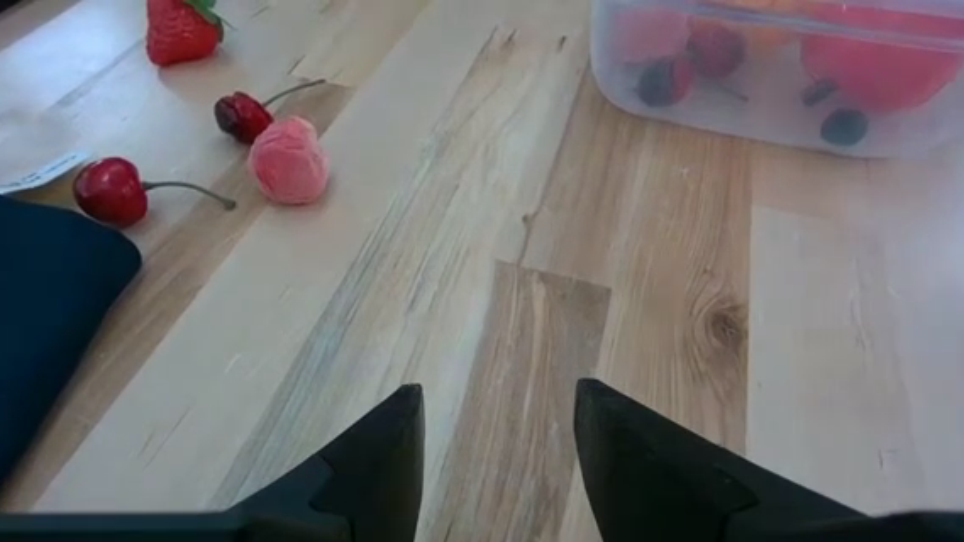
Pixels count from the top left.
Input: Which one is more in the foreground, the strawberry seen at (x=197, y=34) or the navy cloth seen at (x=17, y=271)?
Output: navy cloth
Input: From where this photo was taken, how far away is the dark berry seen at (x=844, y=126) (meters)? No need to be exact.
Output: 0.22
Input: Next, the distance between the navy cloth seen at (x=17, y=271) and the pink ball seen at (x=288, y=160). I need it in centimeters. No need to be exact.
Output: 9
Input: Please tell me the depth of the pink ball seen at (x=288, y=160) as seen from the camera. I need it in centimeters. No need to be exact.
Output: 20
